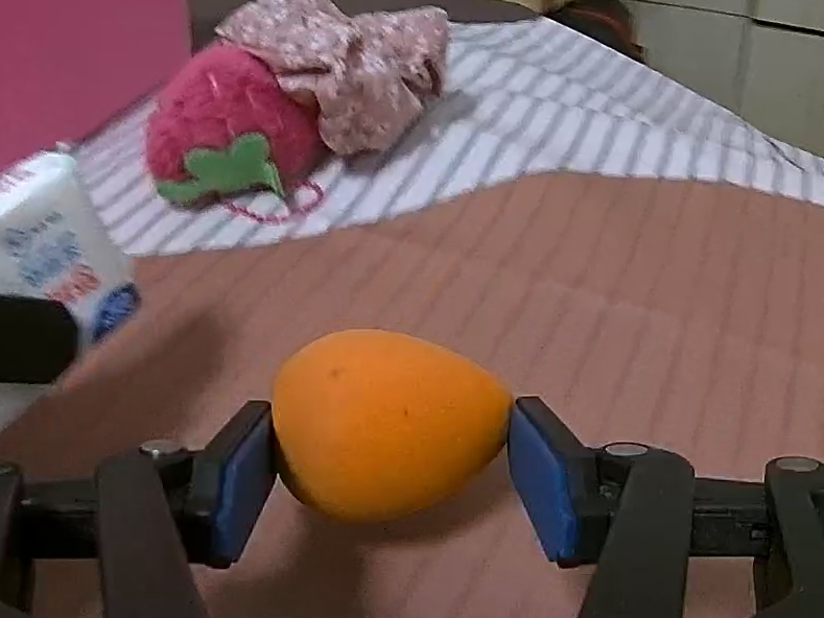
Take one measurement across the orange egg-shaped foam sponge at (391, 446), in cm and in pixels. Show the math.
Real size ≈ 3.4 cm
Opposite edges: (391, 332), (391, 518)
Size in pixels = 518 − 332 = 186 px
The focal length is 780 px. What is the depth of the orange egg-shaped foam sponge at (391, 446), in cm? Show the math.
Distance = focal length × real size ÷ size in pixels = 780 × 3.4 ÷ 186 = 14.3 cm
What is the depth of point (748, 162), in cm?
30.6
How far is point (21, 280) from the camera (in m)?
0.155
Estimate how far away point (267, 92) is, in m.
0.270
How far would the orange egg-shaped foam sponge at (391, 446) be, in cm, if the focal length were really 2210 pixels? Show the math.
Distance = focal length × real size ÷ size in pixels = 2210 × 3.4 ÷ 186 = 40.4 cm
